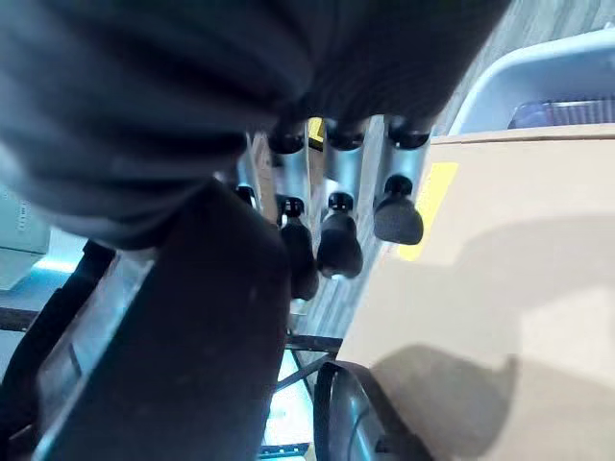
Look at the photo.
Input: is the point at (x=414, y=332) more distant from the lens than the point at (x=224, y=268)
(Y/N)
Output: Y
Input: How far are the point at (x=23, y=368) and the point at (x=506, y=218) from each other?
Output: The straight-line distance between the point at (x=23, y=368) and the point at (x=506, y=218) is 32.6 cm.
Input: How distant is the point at (x=512, y=269) from the point at (x=290, y=24)?
Output: A straight line from the point at (x=290, y=24) to the point at (x=512, y=269) would be 26.5 cm long.
